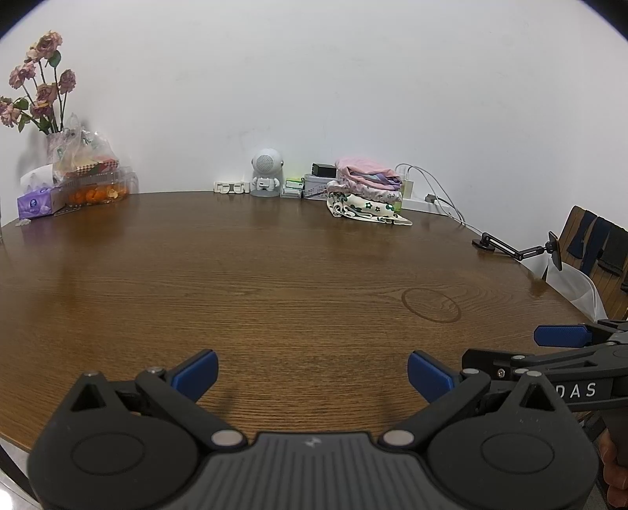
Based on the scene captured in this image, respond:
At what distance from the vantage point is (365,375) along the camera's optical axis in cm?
23.1

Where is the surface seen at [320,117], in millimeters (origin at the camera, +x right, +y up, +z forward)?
(19, 461, 733)

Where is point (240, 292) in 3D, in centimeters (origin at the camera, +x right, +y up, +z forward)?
(-8.3, -1.2, 32.8)

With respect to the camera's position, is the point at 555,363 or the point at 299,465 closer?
the point at 299,465

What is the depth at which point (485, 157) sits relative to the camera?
0.78 m

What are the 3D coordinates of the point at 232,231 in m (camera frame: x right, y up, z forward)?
(-0.144, 0.089, 0.503)

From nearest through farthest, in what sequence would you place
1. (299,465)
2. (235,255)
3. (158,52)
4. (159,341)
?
(299,465)
(159,341)
(235,255)
(158,52)

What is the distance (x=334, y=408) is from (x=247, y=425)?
0.06 m

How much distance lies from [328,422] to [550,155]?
1.21 metres

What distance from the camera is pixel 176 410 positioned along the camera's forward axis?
69mm

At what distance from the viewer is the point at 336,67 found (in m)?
0.66

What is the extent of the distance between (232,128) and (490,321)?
778mm

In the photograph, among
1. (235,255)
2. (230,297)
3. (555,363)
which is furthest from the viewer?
(235,255)

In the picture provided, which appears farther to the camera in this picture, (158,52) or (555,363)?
(158,52)

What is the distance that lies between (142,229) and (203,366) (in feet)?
1.52

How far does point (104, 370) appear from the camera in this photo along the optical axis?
0.629 ft

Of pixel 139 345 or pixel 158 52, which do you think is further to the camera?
pixel 158 52

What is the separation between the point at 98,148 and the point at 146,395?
0.93 m

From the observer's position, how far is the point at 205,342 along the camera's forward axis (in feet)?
0.81

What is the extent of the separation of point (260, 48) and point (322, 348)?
81.1 centimetres

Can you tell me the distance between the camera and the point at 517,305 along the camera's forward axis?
0.36m

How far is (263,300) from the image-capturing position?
31.7 centimetres

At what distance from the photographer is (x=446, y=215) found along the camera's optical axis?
32.21 inches
